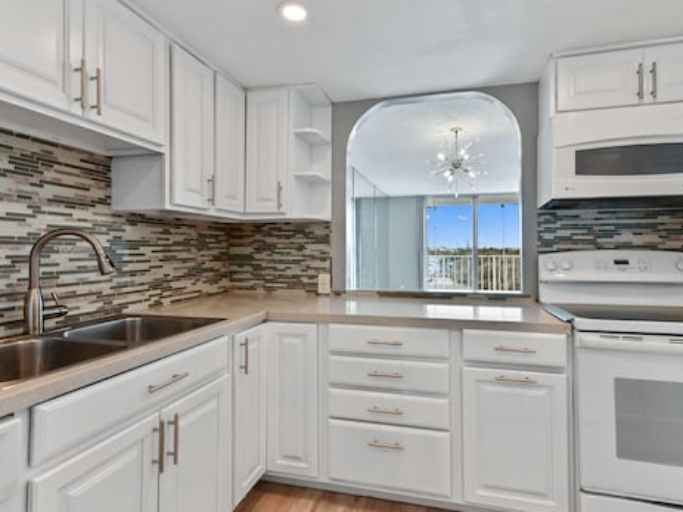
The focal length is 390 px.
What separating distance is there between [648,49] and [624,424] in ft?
5.43

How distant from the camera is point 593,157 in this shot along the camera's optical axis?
1768 millimetres

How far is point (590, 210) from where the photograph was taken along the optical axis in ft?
6.87

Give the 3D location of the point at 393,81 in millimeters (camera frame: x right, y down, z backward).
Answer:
(305, -1007, -2217)

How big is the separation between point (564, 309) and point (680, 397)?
1.91 ft

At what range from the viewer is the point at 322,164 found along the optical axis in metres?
2.63

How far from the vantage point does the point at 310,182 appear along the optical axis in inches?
101

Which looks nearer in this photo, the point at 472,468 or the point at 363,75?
the point at 472,468

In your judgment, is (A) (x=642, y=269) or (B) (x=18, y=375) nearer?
(B) (x=18, y=375)

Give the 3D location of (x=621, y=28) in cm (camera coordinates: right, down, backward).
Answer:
(123, -99, -162)

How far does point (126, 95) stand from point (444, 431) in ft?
6.28

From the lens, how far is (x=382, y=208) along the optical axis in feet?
12.8

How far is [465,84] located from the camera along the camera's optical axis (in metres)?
2.24

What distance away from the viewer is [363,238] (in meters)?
2.99

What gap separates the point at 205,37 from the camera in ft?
5.91

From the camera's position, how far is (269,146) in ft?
7.67

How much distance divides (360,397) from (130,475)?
3.15ft

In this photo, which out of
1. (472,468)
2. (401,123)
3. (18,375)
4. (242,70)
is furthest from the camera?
(401,123)

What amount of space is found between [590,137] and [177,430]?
2.10 metres

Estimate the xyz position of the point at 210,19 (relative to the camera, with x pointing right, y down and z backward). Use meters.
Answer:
(-0.55, -1.00, -1.66)

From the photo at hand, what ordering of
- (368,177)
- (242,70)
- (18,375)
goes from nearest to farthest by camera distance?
(18,375) → (242,70) → (368,177)

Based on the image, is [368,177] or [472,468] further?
[368,177]

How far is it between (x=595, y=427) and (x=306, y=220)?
1.83 meters
